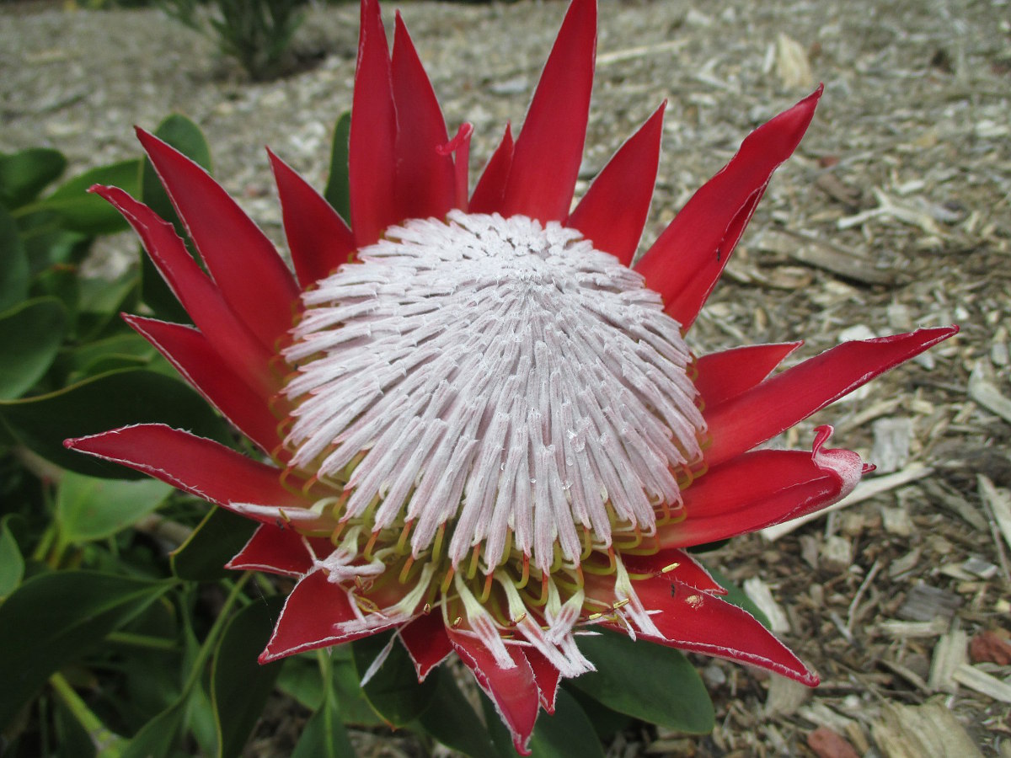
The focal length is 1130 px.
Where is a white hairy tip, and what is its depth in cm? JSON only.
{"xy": [494, 387], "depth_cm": 25.6}
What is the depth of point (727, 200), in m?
0.28
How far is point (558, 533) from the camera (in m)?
0.26
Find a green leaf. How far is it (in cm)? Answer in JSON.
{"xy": [165, 210], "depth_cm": 29.6}
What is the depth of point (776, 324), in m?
0.40
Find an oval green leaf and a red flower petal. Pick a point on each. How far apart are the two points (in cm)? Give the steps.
Oval green leaf: pixel (646, 682), depth ≈ 27.2 cm
Red flower petal: pixel (808, 389), depth ≈ 25.9 cm
Gap in the image plane ≈ 7.9 cm
Depth gap = 27.2 − 25.9 = 1.3 cm
Total distance = √(gap in the image plane² + depth gap²) = √(7.9² + 1.3²) = 8.0 cm
